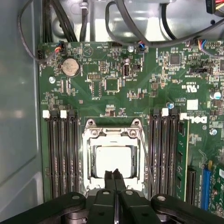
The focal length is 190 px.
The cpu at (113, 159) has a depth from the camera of 0.22 m.
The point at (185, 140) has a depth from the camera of 0.20 m.
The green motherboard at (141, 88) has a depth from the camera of 0.23 m.
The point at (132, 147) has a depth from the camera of 0.23 m.
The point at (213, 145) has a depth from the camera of 0.23 m.
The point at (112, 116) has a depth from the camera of 0.23 m.
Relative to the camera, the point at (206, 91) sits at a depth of 0.23 m.
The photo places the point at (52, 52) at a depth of 0.20 m.
